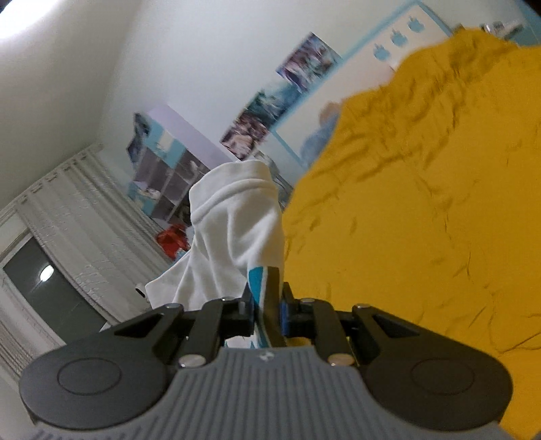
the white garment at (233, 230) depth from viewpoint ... 0.15 m.
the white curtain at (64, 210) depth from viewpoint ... 2.21 m.
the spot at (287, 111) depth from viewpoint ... 1.85 m.
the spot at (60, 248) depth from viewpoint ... 2.03 m.
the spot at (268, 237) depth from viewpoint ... 0.14 m.
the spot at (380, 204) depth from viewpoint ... 0.69 m.
